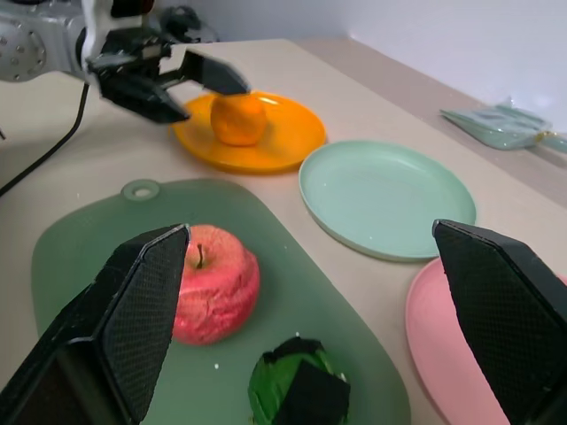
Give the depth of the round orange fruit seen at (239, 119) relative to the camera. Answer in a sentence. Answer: It's roughly 0.421 m from the lens.
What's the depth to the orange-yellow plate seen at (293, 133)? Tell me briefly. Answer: 0.485 m from the camera.
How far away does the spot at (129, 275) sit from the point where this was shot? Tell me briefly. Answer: 0.067 m from the camera.
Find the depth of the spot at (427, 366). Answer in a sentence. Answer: That's 0.254 m.
